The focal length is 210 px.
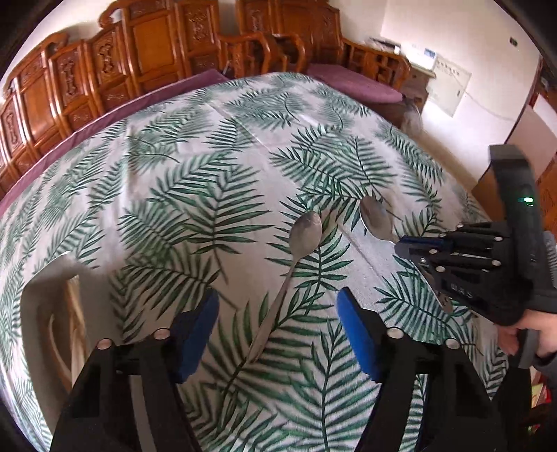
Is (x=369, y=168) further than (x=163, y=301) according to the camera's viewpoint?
Yes

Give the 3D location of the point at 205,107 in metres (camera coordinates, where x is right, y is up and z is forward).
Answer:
(-0.144, 0.256, 0.353)

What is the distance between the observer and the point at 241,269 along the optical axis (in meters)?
0.186

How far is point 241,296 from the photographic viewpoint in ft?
0.569

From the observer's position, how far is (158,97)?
0.659 m

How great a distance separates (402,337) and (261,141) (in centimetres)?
29.2

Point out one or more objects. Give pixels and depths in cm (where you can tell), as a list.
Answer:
- white wall panel (449, 87)
- slimmer long-handled spoon (289, 275): 18.6 cm
- white tray (45, 296)

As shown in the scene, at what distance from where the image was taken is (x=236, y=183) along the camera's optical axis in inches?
9.44

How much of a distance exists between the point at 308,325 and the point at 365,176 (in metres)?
0.203

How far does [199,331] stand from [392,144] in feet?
1.285

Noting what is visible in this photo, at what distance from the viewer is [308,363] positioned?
146 millimetres

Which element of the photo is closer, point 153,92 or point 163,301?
point 163,301

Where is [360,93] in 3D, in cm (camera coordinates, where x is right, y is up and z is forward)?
(35.2, 61.5, 71.6)

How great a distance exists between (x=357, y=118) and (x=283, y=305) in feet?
1.237

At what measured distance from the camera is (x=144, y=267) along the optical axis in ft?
0.590

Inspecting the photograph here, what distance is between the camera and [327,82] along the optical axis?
68.7 centimetres

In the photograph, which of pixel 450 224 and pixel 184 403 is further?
pixel 450 224

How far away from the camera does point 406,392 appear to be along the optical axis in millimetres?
44
